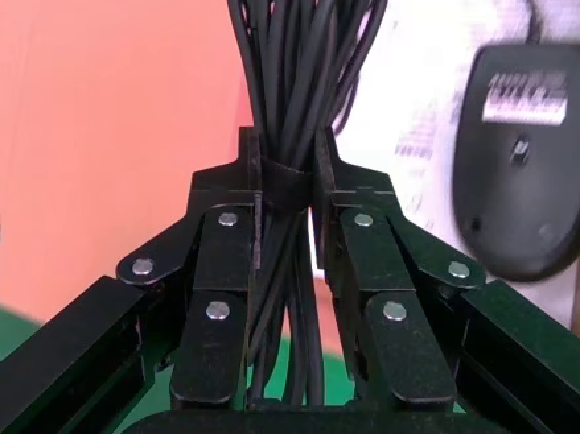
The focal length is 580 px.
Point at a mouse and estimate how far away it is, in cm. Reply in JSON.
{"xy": [527, 129], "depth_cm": 24.1}
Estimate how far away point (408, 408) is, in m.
0.076
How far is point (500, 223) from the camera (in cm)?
24.1
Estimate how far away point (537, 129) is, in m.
0.240
